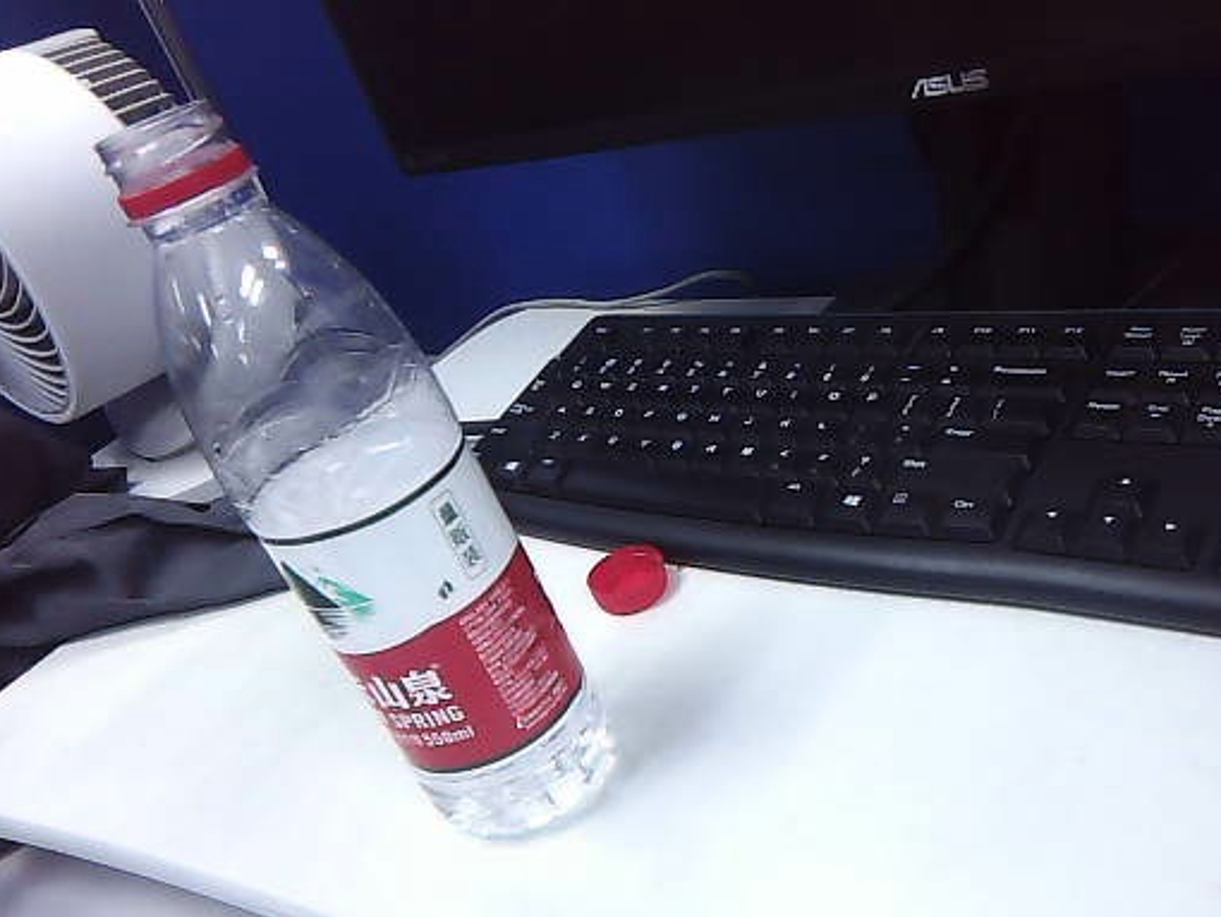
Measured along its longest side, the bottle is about 22 cm.
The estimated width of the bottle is 6 cm.
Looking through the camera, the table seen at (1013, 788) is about 32 cm away.
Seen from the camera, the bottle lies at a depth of 28 cm.
